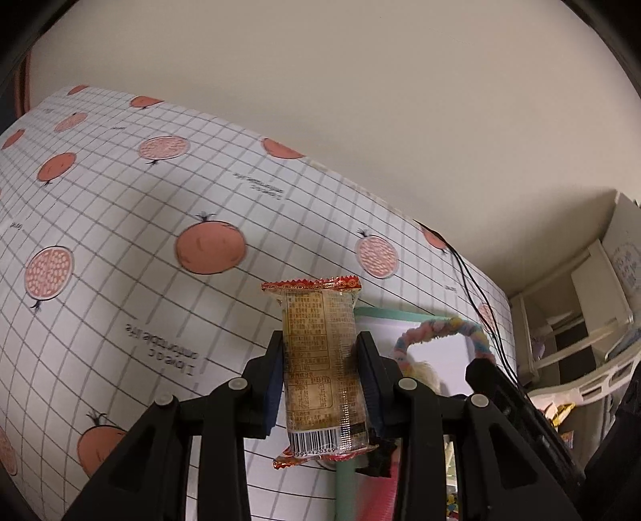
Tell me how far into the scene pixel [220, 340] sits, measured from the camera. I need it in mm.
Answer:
Somewhere near 185mm.
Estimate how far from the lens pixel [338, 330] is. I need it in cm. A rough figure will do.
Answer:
I'd say 11cm.
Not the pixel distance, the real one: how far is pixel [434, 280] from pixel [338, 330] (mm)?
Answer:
~281mm
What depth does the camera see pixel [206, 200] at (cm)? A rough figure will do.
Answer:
24cm, roughly.
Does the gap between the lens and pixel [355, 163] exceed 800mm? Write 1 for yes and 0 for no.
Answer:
0
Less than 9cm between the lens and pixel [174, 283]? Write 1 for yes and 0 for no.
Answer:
0
